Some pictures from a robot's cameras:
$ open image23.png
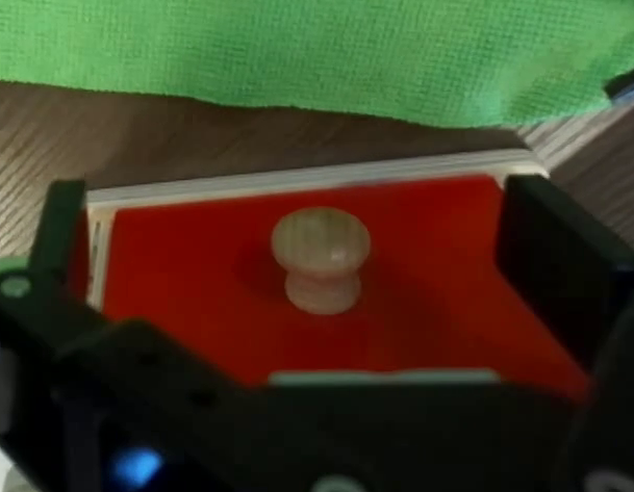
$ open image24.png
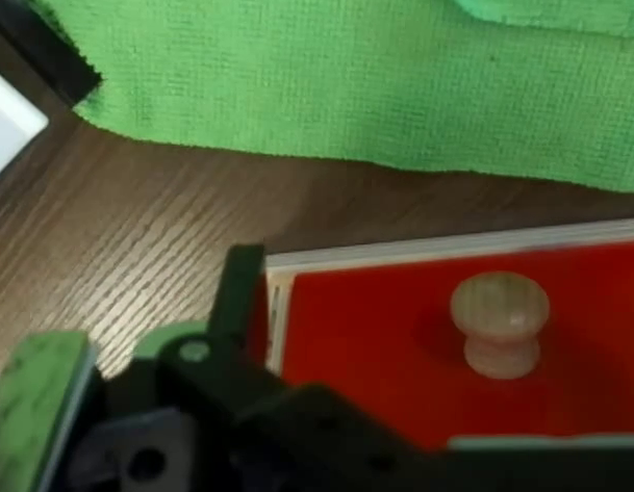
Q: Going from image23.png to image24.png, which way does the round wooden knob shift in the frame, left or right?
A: right
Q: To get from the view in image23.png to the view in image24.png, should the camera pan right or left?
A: left
